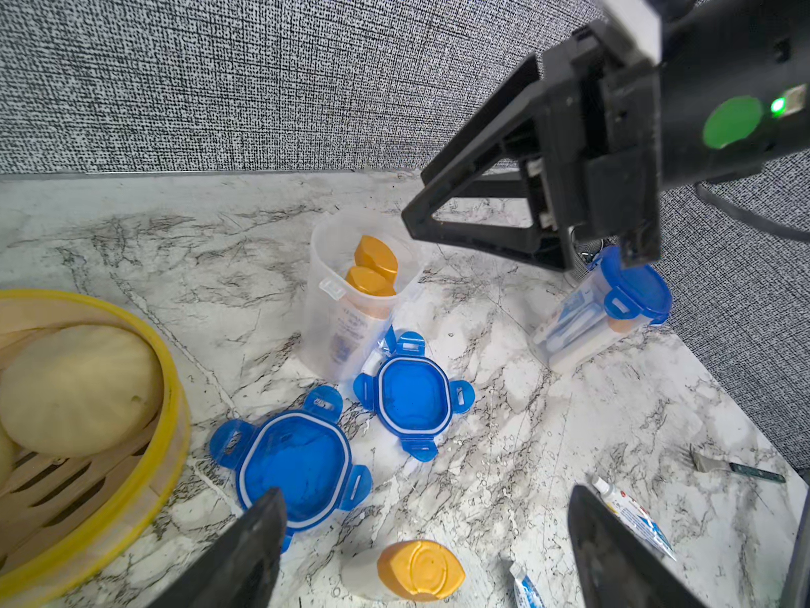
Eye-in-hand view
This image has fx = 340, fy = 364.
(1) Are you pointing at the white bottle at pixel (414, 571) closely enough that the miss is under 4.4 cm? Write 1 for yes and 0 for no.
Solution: 0
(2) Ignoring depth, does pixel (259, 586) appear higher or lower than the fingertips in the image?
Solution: In the image, pixel (259, 586) appears lower than the fingertips.
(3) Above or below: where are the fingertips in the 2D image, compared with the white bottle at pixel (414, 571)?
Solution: The fingertips appear above the white bottle at pixel (414, 571) in the 2D image.
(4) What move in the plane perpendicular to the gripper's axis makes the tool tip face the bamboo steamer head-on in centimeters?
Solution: 19.8 cm left and 9.4 cm down should do it.
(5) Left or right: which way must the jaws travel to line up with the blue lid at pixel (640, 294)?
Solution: Confirmed: right.
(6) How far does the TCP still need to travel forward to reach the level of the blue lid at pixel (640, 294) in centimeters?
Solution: About 24.3 cm.
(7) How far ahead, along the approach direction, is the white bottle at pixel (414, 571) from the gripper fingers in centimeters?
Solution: Looks like 2.9 cm.
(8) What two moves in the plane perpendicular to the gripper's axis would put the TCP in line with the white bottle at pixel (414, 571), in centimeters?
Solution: To line the gripper up with the white bottle at pixel (414, 571) in its own frame, it should move 0.3 cm left and 8.9 cm down.
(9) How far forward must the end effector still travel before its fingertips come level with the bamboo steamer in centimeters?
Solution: I'd say 6.2 cm.
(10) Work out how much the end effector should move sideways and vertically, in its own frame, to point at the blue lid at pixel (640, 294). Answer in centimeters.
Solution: The alignment correction needed for the blue lid at pixel (640, 294) in the gripper's own frame is 21.7 cm right and 5.1 cm down.
